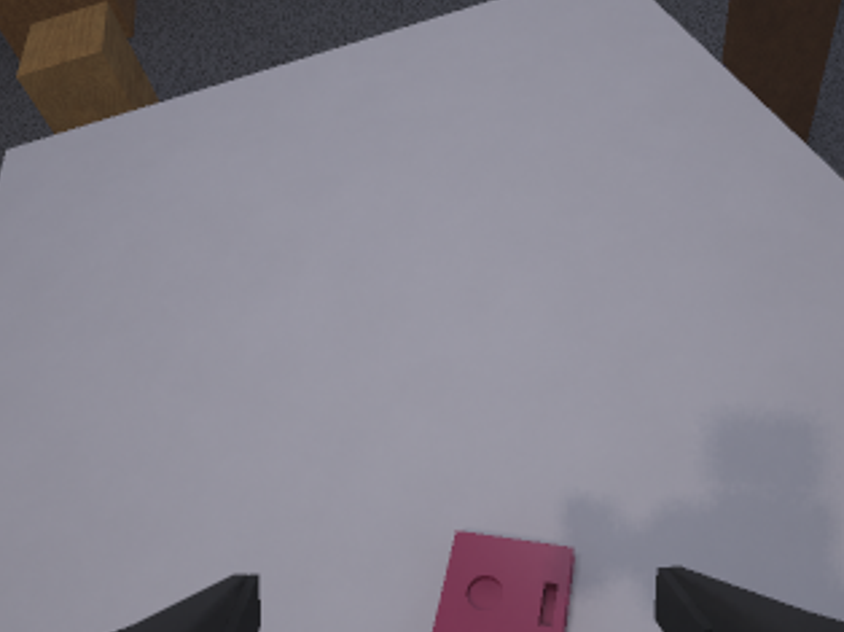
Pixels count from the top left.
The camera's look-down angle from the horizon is 46°.
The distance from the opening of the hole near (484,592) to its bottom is 0.6 cm.
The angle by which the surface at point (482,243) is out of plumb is 90°.
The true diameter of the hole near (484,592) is 2.0 cm.
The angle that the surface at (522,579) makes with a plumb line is 90°.
